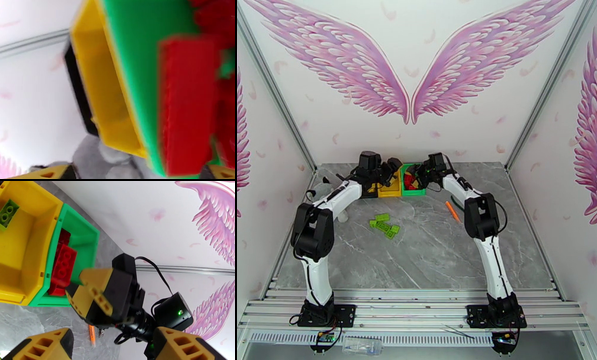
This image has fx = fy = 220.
depth to the point at [79, 55] - 9.5 inches
the green bin near [140, 4] to the black bin near [77, 86] dist - 9.7 inches
camera range to the green bin near [140, 4] - 5.1 inches
nearest pick (the point at [113, 67], the black bin near [77, 86]) - the point at [113, 67]
sensor-to-point at [51, 31] distance - 24.5 inches
the point at [210, 112] camera range - 3.5 inches
